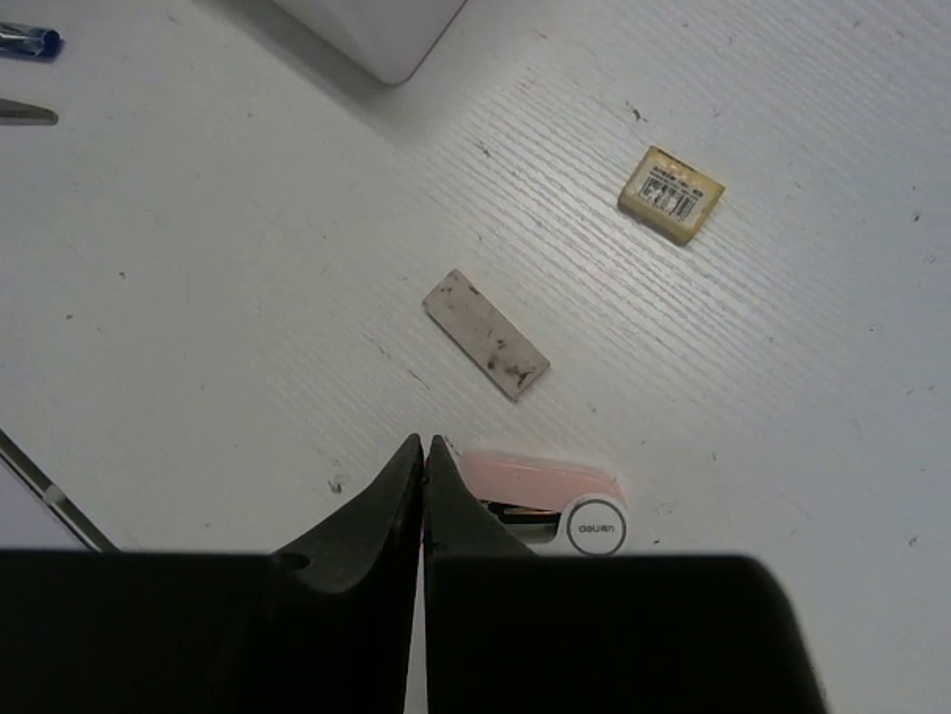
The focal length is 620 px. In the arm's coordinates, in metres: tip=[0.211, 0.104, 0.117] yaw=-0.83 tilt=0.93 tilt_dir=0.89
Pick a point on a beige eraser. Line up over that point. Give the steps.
Beige eraser: pixel (664, 195)
Where the gripper would land: (484, 428)
Offset right in the picture ≈ 0.070 m
Offset up in the picture ≈ 0.089 m
Picture right, in the arm's axes = (cos(yaw), sin(yaw)) = (cos(-0.83), sin(-0.83)) = (0.675, -0.738)
Picture up, in the arm's axes = (-sin(yaw), cos(yaw)) = (0.738, 0.675)
Move = offset right × picture right + offset up × picture up = 0.070 × (0.675, -0.738) + 0.089 × (0.738, 0.675) = (0.113, 0.008) m
Goal = tip + move = (0.211, 0.104) + (0.113, 0.008) = (0.324, 0.112) m
Distance to move = √(0.113² + 0.008²) = 0.113 m
Lined up already (within 0.02 m)? 0.113 ≥ 0.02, so no
